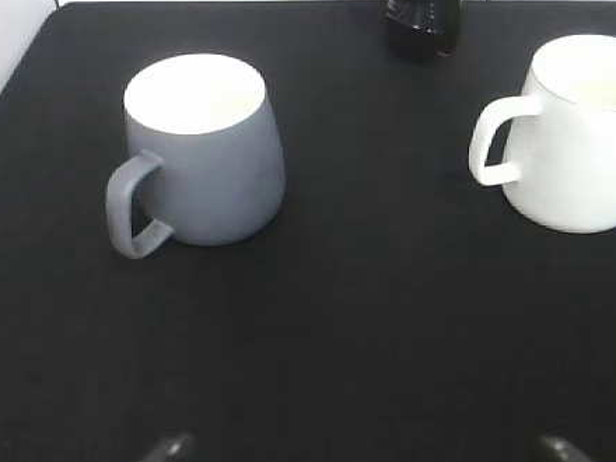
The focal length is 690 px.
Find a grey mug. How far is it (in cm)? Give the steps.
Pixel: (200, 151)
Edge pixels: (174, 56), (204, 245)
Size in pixels = √((204 − 174)² + (245 − 56)²) = 191 px
True size ≈ 11.0 cm
Distance = focal length × true size ÷ size in pixels = 690 × 11.0 ÷ 191 = 39.7 cm
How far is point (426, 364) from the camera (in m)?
0.356
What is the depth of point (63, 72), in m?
0.552
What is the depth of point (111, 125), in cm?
50.2
